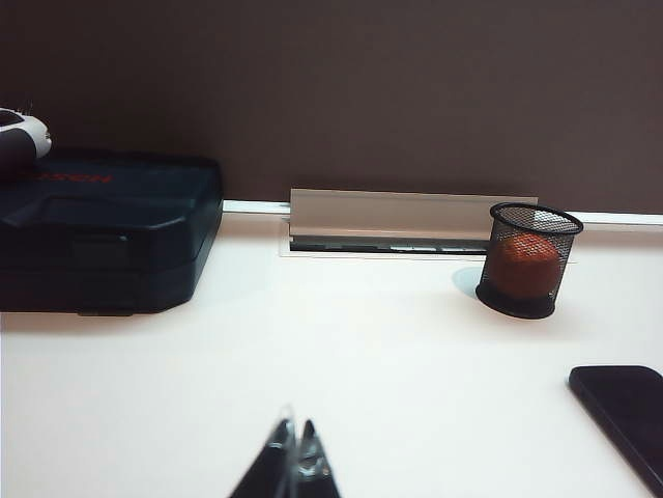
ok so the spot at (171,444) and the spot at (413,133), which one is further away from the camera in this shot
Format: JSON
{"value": "spot at (413,133)"}
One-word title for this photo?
Tabletop
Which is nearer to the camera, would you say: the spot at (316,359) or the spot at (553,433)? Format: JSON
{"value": "spot at (553,433)"}
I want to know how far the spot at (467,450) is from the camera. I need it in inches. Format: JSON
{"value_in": 12.6}
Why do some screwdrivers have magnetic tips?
A magnetic tip holds steel screws in place so they are less likely to drop.
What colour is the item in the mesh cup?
reddish orange
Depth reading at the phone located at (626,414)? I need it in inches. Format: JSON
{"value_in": 13.7}
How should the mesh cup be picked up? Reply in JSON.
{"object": "mesh cup", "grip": "gently by the rim or sides", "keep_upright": true, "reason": "there is something inside that could fall out"}
